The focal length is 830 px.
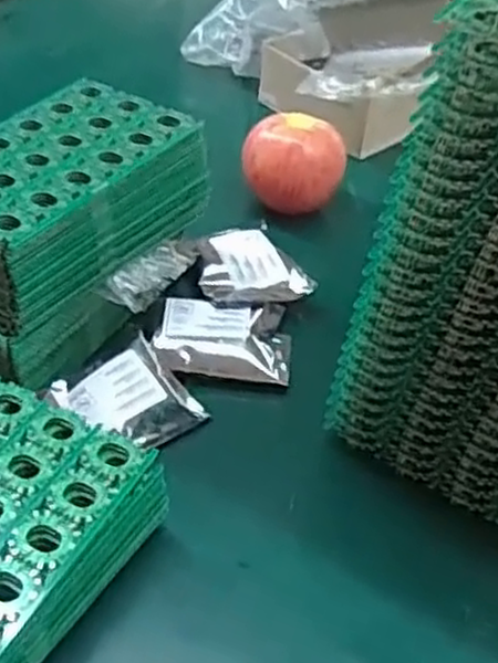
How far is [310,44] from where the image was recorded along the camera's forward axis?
933 millimetres

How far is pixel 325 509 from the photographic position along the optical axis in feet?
1.751

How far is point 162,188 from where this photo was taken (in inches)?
23.97

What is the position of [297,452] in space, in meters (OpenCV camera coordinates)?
(0.032, 0.084, 0.568)

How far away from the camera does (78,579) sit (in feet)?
1.423

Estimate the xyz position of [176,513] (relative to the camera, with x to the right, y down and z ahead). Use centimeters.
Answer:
(-4.6, 11.5, 51.2)

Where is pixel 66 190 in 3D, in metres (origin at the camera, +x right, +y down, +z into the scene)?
(-0.123, -0.095, 0.554)

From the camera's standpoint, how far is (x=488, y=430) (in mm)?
497

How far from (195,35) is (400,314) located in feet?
1.967

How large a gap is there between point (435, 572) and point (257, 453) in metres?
0.137

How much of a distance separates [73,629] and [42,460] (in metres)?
0.097

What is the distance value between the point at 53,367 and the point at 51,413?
0.086 metres

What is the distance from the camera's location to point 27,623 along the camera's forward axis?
1.322ft

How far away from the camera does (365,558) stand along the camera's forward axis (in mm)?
511

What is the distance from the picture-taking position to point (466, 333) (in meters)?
0.465

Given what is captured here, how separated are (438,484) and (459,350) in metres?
0.110

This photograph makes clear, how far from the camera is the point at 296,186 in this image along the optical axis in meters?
0.732

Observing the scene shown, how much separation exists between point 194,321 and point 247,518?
0.567 feet
